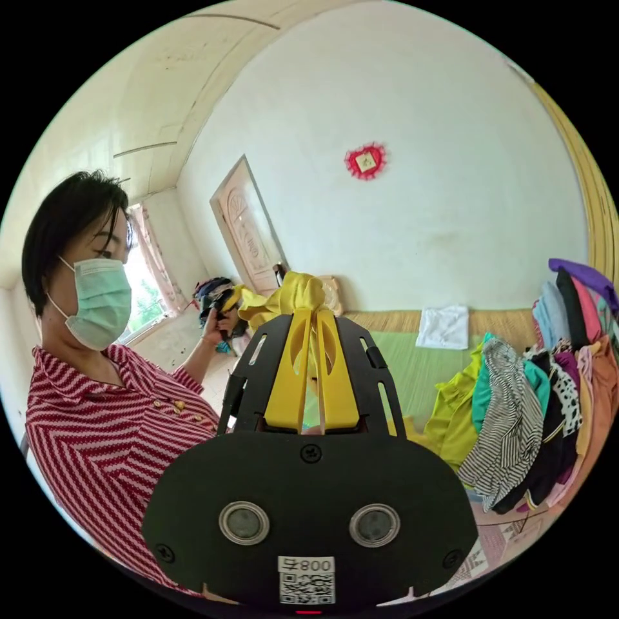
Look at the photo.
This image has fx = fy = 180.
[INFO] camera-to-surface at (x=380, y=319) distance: 139.8 centimeters.
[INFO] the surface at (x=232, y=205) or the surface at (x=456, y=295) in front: The surface at (x=456, y=295).
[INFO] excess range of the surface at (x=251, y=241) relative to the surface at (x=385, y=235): 99.3 centimeters.
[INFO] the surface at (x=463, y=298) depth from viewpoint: 101.5 centimeters.
